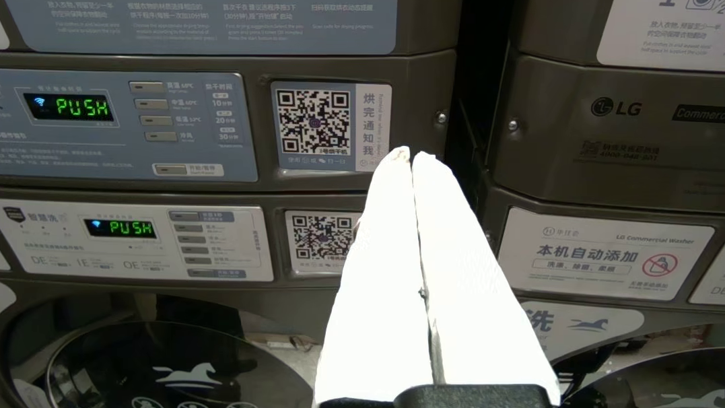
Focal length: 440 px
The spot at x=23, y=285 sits 536 mm from the camera.
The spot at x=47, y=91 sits 366 mm from the camera.
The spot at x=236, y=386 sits 667 mm from the camera.
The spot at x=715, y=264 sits 439 mm from the camera.
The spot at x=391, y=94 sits 367 mm from the camera.
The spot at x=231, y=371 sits 643 mm from the camera.
